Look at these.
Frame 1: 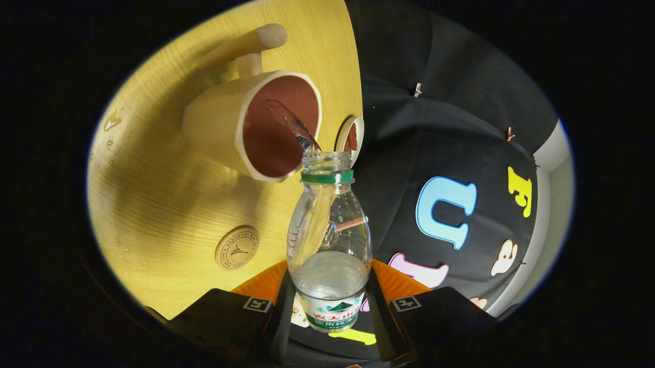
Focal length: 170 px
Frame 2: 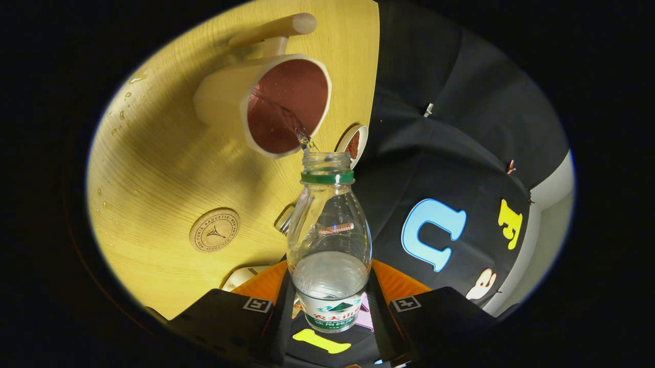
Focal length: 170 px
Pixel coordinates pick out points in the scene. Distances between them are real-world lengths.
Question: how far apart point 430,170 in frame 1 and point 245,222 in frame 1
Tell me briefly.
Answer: Just about 718 millimeters.

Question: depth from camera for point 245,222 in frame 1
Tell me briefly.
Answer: Depth: 238 millimeters.

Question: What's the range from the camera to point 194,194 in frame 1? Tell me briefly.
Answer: Looks like 148 millimeters.

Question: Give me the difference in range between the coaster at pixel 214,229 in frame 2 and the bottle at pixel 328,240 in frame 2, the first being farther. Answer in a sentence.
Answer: That's about 103 millimeters.

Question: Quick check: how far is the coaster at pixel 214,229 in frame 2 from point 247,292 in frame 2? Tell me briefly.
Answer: approx 167 millimeters

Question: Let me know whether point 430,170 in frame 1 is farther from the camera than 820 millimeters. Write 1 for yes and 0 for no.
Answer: 0

